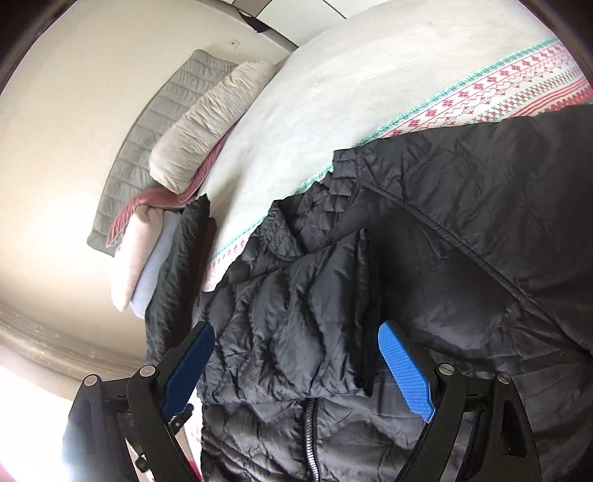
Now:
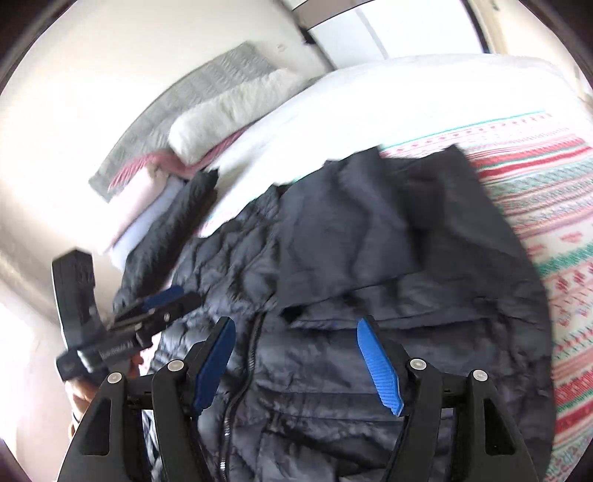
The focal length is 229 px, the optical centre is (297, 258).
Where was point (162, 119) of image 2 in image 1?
[139, 156]
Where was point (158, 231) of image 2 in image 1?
[165, 285]
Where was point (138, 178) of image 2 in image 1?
[132, 226]
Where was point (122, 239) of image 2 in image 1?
[138, 290]
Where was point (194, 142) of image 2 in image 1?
[177, 168]
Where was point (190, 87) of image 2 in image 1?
[155, 114]
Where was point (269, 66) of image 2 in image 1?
[229, 66]
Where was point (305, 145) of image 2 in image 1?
[298, 142]
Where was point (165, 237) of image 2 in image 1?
[172, 292]
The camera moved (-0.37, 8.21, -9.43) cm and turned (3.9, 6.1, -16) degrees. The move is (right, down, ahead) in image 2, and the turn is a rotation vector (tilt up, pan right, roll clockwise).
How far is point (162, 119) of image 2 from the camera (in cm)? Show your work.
In image 1: (139, 156)
Lens distortion: too large to triangulate
Depth ~ 119.3 cm
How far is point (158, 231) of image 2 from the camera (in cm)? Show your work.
In image 1: (165, 285)
Lens distortion: too large to triangulate
Depth ~ 57.7 cm
